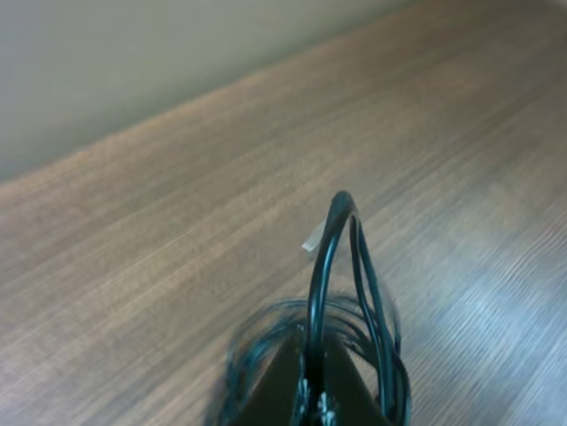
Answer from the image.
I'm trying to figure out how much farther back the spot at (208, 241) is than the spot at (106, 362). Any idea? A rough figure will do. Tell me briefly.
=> Close to 6 centimetres.
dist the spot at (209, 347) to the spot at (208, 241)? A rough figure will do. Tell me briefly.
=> It's about 9 centimetres.
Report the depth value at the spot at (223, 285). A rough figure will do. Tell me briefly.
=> About 30 centimetres.
